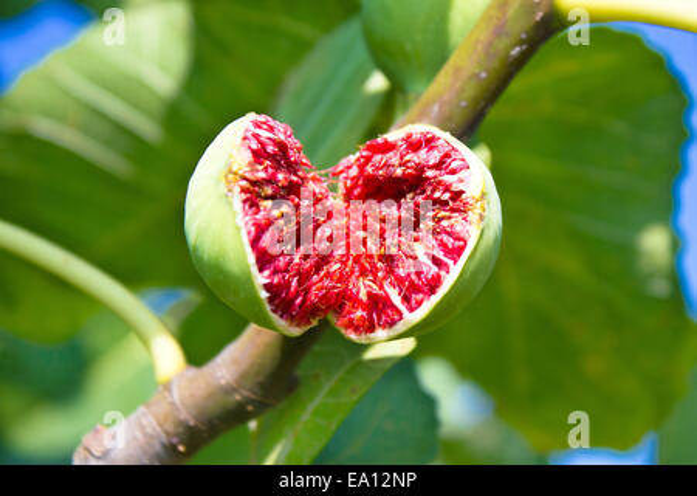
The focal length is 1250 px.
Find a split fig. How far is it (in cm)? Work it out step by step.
Pixel: (343, 231)
Edge pixels: (185, 222), (497, 241)
Size in pixels = sqrt((497 - 185)^2 + (241 - 222)^2) = 313 px
Real size: about 6.3 cm
Distance from the camera = focal length * real size / size in pixels = 1250 * 6.3 / 313 = 25.2 cm
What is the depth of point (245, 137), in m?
0.246
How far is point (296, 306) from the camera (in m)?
0.246
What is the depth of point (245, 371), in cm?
26.5
